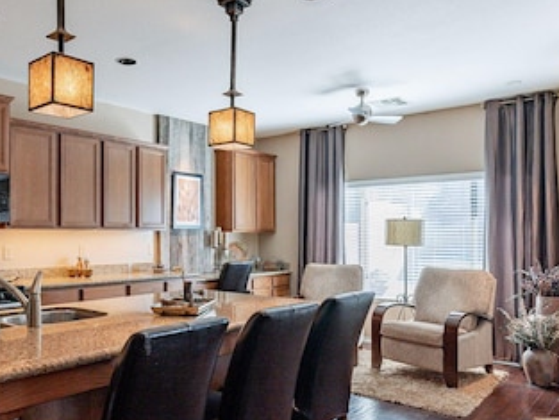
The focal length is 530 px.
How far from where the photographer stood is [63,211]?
463cm

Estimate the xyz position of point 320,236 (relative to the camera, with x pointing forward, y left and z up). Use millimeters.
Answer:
(6913, -466, -348)

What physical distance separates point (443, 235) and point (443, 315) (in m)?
1.20

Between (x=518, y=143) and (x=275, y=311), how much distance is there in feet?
14.5

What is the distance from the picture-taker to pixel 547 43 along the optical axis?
14.3 ft

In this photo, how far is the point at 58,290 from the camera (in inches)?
164

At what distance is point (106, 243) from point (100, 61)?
2.03 meters

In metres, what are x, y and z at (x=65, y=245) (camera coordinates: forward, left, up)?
(4.94, 2.13, -0.35)

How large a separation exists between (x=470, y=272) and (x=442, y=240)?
38.4 inches

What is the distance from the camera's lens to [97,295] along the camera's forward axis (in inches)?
180

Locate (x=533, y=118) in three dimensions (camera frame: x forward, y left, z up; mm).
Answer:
(5737, -2376, 869)

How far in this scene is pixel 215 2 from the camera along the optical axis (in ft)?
10.6

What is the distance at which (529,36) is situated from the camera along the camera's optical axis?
4.19 metres

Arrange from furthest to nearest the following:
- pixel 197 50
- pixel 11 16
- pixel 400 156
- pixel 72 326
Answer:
pixel 400 156, pixel 197 50, pixel 11 16, pixel 72 326

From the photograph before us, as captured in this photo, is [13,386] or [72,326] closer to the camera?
[13,386]

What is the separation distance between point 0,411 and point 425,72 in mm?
4378

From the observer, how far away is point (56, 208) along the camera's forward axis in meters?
4.57

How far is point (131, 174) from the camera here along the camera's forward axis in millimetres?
5372

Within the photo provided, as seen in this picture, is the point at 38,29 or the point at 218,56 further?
the point at 218,56

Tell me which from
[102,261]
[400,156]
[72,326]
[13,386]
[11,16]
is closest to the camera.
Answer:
[13,386]

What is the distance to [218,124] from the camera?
3078 mm

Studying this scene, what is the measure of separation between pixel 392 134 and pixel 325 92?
1587 mm

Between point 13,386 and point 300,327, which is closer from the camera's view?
point 13,386
